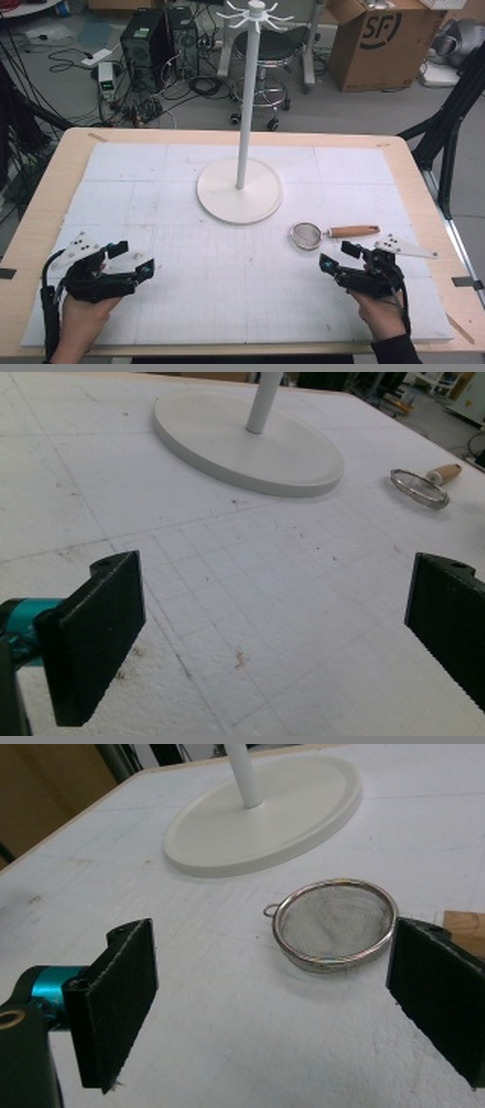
Input: If I'm looking through this camera, how far away is the bowl at (335, 923)? No need to be exact. Don't use digits.
Output: Two hundred two millimetres.
Input: Estimate the camera's range to the spot at (24, 776). No need to be exact. Don't use digits.
Output: One thousand six hundred seventeen millimetres.
Input: please estimate depth for the spot at (249, 868)
No need to be exact. Don't use digits.
Output: Two hundred seventy-one millimetres.
